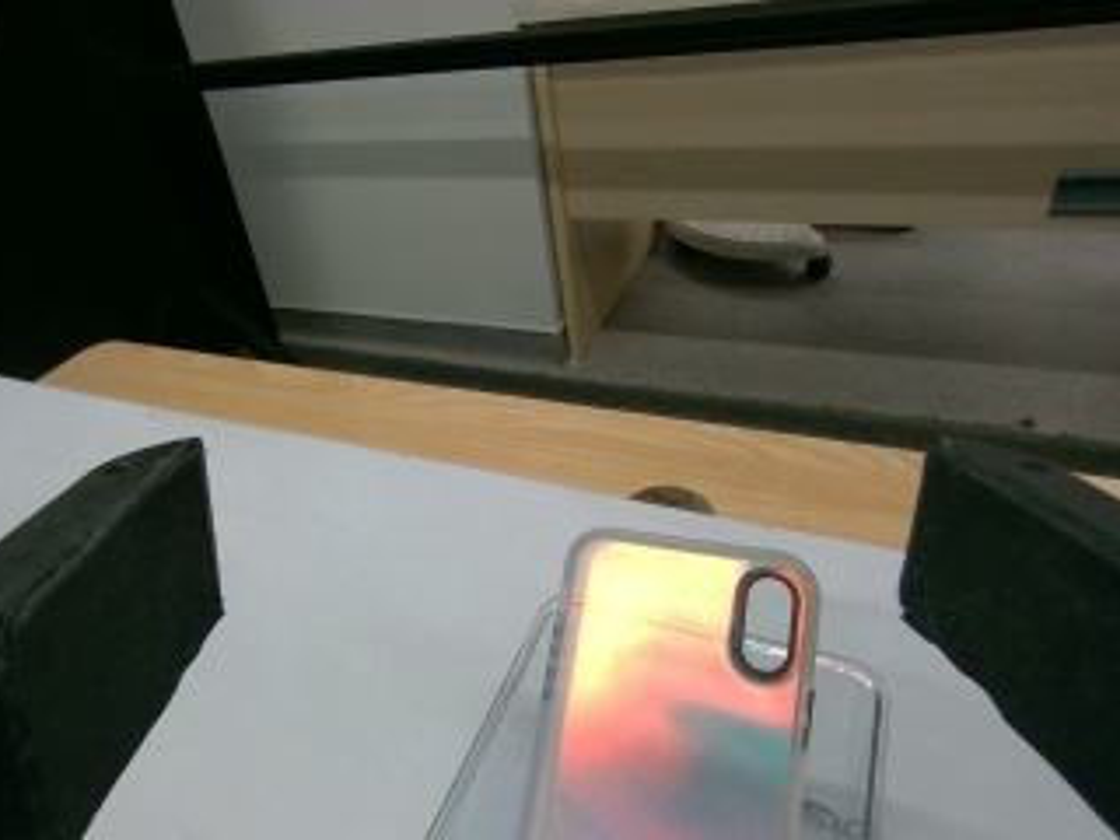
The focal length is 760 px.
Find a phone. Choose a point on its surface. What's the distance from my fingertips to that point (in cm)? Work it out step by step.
Where the fingertips would meet: pixel (551, 463), depth ≈ 11.2 cm
Phone: pixel (670, 750), depth ≈ 20.6 cm
Ahead = object depth − fingertip depth = 20.6 − 11.2 = 9.4 cm
Right of the fingertips ≈ 4.0 cm
Down from the fingertips ≈ 8.4 cm
Straight-line distance = √(ahead² + right² + down²) = √(9.4² + 4.0² + 8.4²) = 13.2 cm
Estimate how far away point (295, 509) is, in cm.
41.5
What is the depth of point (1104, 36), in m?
0.973
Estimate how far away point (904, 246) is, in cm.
181.6
